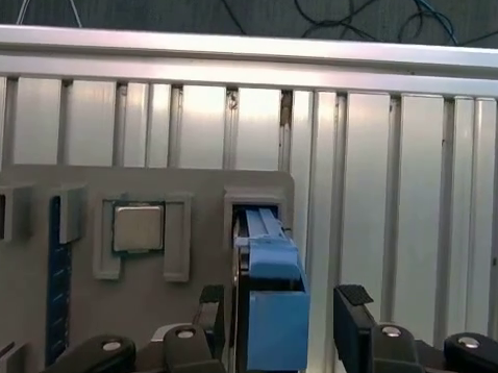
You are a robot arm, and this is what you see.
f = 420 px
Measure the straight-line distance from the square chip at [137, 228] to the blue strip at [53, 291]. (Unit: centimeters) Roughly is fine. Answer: ~6 cm
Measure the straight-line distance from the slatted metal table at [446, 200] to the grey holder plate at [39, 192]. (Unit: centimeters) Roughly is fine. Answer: ~29 cm
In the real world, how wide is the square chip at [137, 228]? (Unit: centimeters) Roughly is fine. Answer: ~3 cm
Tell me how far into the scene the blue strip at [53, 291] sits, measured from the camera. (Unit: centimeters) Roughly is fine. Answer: ~27 cm
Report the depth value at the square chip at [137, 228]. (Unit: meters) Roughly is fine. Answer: ~0.28 m
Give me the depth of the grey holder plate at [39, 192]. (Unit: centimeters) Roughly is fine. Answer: ~29 cm
